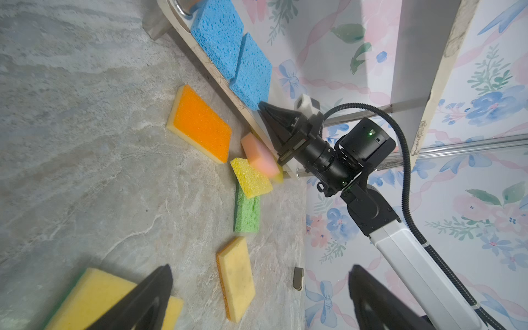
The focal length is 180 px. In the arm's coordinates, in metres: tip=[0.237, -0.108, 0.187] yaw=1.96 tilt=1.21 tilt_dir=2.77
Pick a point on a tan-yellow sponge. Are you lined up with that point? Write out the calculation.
Tan-yellow sponge: pixel (99, 289)
Spot straight below the gripper: (92, 254)
Error right in the image ≈ 0.003 m
Error up in the image ≈ -0.025 m
Image right, in the arm's axes = (cos(yaw), sin(yaw)) = (cos(1.96), sin(1.96)) = (-0.379, 0.925)
Image up, in the arm's axes = (-sin(yaw), cos(yaw)) = (-0.925, -0.379)
Move = error right × image right + error up × image up = 0.003 × (-0.379, 0.925) + (-0.025) × (-0.925, -0.379) = (0.022, 0.012) m
New position = tip + move = (0.237, -0.108) + (0.022, 0.012) = (0.259, -0.096) m
Distance to move = √(0.022² + 0.012²) = 0.025 m
Lined up (within 0.02 m)? 0.025 ≥ 0.02, so no
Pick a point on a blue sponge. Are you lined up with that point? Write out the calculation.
Blue sponge: pixel (217, 28)
Spot straight below the gripper: (92, 254)
Error right in the image ≈ 0.055 m
Error up in the image ≈ 0.271 m
Image right, in the arm's axes = (cos(yaw), sin(yaw)) = (cos(1.96), sin(1.96)) = (-0.379, 0.925)
Image up, in the arm's axes = (-sin(yaw), cos(yaw)) = (-0.925, -0.379)
Move = error right × image right + error up × image up = 0.055 × (-0.379, 0.925) + 0.271 × (-0.925, -0.379) = (-0.272, -0.052) m
New position = tip + move = (0.237, -0.108) + (-0.272, -0.052) = (-0.035, -0.160) m
Distance to move = √((-0.272)² + (-0.052)²) = 0.277 m
Lined up (within 0.02 m)? 0.277 ≥ 0.02, so no
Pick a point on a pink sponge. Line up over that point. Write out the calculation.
Pink sponge: pixel (261, 159)
Spot straight below the gripper: (92, 254)
Error right in the image ≈ 0.242 m
Error up in the image ≈ 0.150 m
Image right, in the arm's axes = (cos(yaw), sin(yaw)) = (cos(1.96), sin(1.96)) = (-0.379, 0.925)
Image up, in the arm's axes = (-sin(yaw), cos(yaw)) = (-0.925, -0.379)
Move = error right × image right + error up × image up = 0.242 × (-0.379, 0.925) + 0.150 × (-0.925, -0.379) = (-0.230, 0.167) m
New position = tip + move = (0.237, -0.108) + (-0.230, 0.167) = (0.007, 0.059) m
Distance to move = √((-0.230)² + 0.167²) = 0.284 m
Already lined up (within 0.02 m)? 0.284 ≥ 0.02, so no
